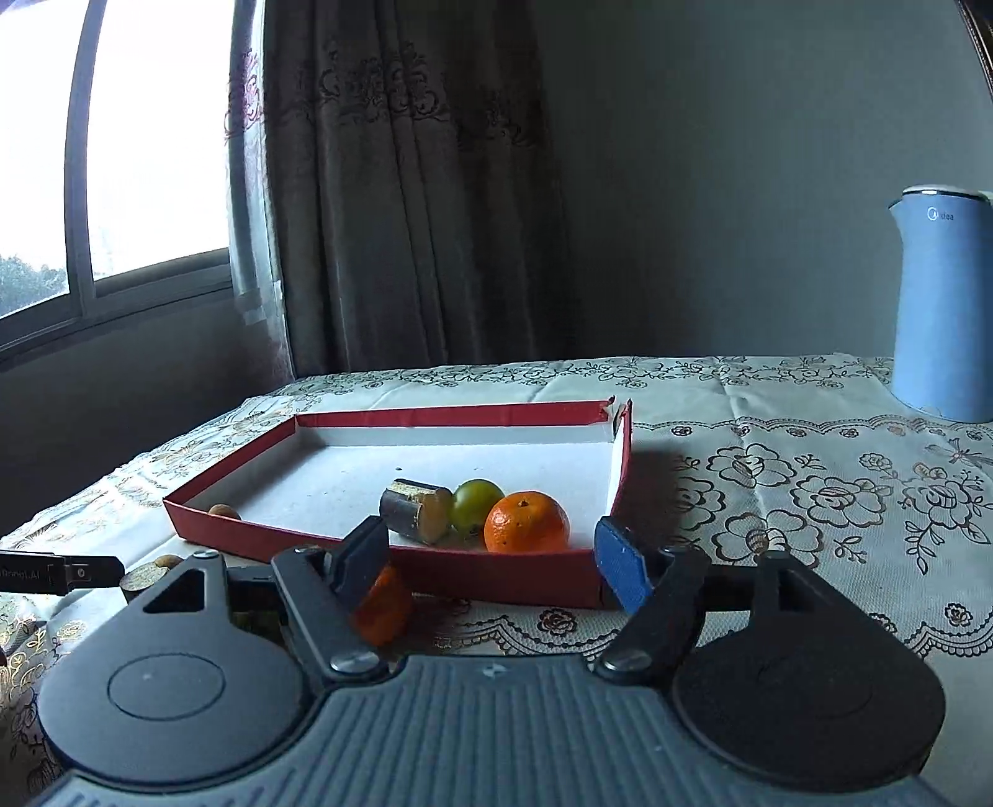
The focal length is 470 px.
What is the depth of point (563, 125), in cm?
117.2
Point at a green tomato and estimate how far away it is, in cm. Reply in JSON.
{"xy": [473, 500], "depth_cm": 26.1}
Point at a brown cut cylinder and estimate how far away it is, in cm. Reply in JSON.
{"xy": [411, 508], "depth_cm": 25.7}
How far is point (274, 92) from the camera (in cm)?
68.3
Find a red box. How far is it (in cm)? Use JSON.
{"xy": [305, 483], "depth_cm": 36.7}
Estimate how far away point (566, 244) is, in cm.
129.4
